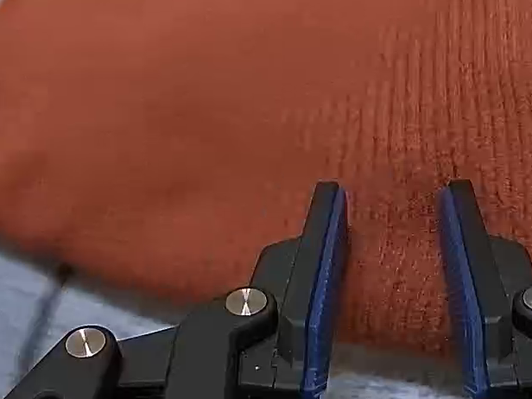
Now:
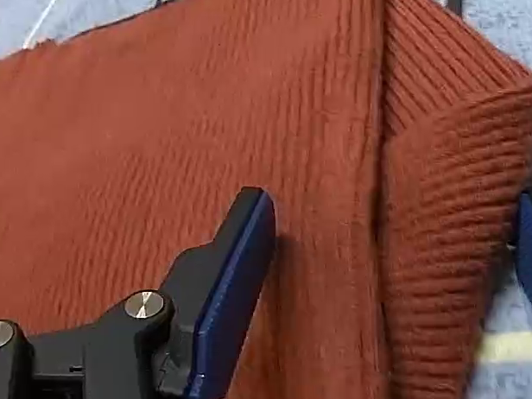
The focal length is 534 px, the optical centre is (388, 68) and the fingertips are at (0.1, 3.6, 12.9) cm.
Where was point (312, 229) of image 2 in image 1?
[479, 74]
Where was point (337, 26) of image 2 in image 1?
out of view
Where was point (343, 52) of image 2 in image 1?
out of view
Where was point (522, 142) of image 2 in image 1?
out of view
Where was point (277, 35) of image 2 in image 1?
out of view
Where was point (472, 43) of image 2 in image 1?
out of view
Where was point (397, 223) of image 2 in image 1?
out of view
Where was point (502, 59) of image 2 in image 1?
out of view
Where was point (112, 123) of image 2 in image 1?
out of view
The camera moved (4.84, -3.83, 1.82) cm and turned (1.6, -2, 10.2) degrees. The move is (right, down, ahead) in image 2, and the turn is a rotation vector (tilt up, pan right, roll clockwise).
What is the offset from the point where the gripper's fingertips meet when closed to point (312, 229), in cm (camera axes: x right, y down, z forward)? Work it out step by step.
Same point in image 1: (479, 74)
Lens distortion: small
Corrected for the turn = (479, 74) rotated by (-1.6, 2, -10.2) degrees = (499, 71)
Shift in x = 499 - 312 = 187 px
Pixels from centre = 499 - 388 = 111 px
Depth = (focal length * move right - pixels from centre * move ahead) / shift = (534 * 4.84 - 111 * 1.82) / 187 = (2584.56 - 202.02) / 187 = 2382.54 / 187 = 12.7 cm
Right of the camera ~ -1.9 cm
Down from the camera ~ 4.0 cm
Offset = (right, down, depth) - fingertips = (-1.9, 4.0, 12.7) - (0.1, 3.6, 12.9) = (-2.0, 0.4, -0.2) cm
Between the fingers? yes
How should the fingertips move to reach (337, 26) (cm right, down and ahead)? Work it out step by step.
Same point in image 1: out of view, so can't triangulate
Depth by eye ~ 16.4 cm
Right of the camera = (x - centre x) * depth / focal length = (337 - 388) * 16.4 / 534 = -1.6 cm
Down from the camera = (y - centre y) * depth / focal length = (26 - 68) * 16.4 / 534 = -1.3 cm
Offset = (right, down, depth) - fingertips = (-1.6, -1.3, 16.4) - (0.1, 3.6, 12.9) = (-1.7, -4.9, 3.5) cm
Between the fingers? no
